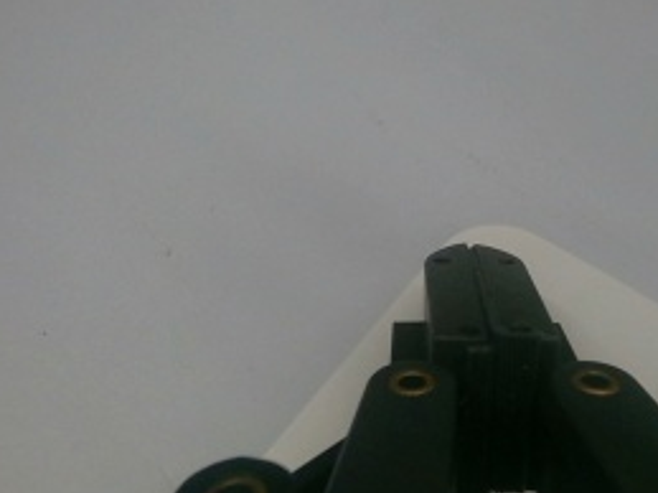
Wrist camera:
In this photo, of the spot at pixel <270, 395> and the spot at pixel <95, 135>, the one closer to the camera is the spot at pixel <270, 395>.
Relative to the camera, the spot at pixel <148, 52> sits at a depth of 213 mm.
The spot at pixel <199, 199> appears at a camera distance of 172 mm.
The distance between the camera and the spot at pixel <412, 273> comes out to 153 mm.
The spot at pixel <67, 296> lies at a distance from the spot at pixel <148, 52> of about 101 mm.
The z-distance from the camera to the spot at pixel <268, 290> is 153 mm.
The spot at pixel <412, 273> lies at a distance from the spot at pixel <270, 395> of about 50 mm.
